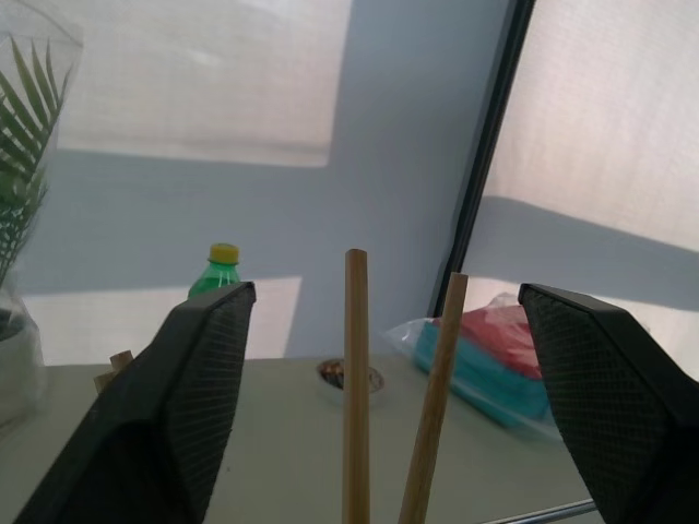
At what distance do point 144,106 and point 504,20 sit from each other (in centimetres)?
66.0

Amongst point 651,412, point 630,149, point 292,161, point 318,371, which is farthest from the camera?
point 630,149

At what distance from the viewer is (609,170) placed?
38.30 inches

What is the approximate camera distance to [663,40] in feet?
2.959

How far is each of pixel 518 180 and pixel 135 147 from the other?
71.1 centimetres

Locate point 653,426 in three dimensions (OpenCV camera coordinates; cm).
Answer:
(4.3, 2.3, 6.1)

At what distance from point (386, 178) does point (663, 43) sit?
2.218ft

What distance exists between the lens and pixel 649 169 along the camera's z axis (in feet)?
3.321

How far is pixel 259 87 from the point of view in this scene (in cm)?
65.0

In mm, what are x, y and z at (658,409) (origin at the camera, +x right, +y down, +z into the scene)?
(44, 20, 60)

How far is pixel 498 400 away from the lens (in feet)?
1.634

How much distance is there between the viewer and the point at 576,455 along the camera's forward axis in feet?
0.262

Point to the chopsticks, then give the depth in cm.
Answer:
(354,371), 13.0 cm

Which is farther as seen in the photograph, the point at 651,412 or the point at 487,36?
the point at 487,36

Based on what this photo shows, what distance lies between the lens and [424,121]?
808 millimetres

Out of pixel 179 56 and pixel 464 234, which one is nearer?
pixel 179 56

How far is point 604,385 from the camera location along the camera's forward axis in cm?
7.1

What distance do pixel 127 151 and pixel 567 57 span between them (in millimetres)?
809
